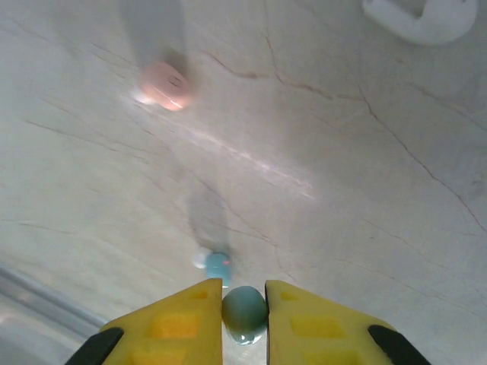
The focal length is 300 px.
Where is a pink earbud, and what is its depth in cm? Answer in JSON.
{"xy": [164, 87], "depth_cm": 12.5}
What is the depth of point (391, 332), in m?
0.061
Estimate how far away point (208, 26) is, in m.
0.120
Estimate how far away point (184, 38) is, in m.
0.124
